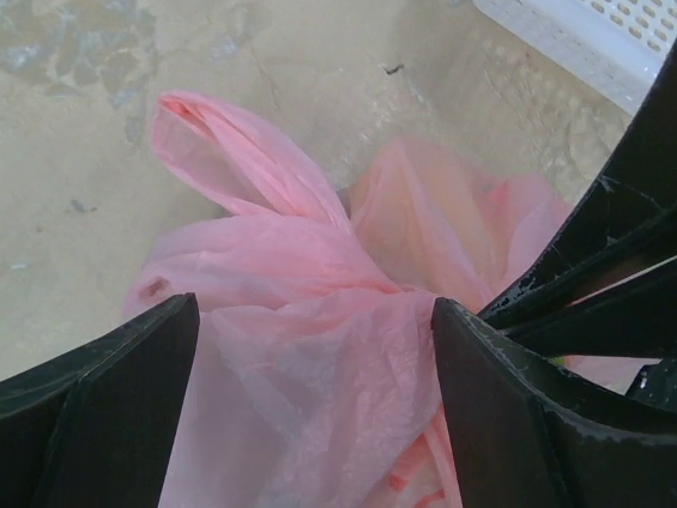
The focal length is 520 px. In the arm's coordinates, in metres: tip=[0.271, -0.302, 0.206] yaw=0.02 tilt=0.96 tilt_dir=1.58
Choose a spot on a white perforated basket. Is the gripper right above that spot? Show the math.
White perforated basket: at (596, 28)
Going straight down, the gripper lands at: (314, 308)
Error right in the picture ≈ 0.133 m
Error up in the picture ≈ 0.130 m
Picture right, in the arm's axes = (cos(yaw), sin(yaw)) = (cos(0.02), sin(0.02)) = (1.000, 0.020)
Picture up, in the arm's axes = (-sin(yaw), cos(yaw)) = (-0.020, 1.000)
Move = error right · picture right + error up · picture up = 0.133 · (1.000, 0.020) + 0.130 · (-0.020, 1.000) = (0.130, 0.133) m
Goal = tip + move = (0.271, -0.302) + (0.130, 0.133) = (0.401, -0.169) m
Length of the move = √(0.130² + 0.133²) = 0.186 m
Lined up (within 0.02 m)? 0.186 ≥ 0.02, so no
